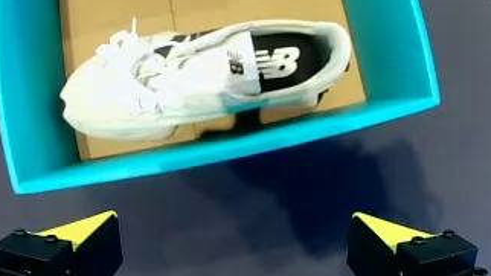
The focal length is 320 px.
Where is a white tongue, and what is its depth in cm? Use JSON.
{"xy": [217, 69], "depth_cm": 26.2}
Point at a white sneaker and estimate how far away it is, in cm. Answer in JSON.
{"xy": [145, 86], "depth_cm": 27.6}
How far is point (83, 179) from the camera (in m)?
0.218
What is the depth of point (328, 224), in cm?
37.1
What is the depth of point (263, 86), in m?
0.320
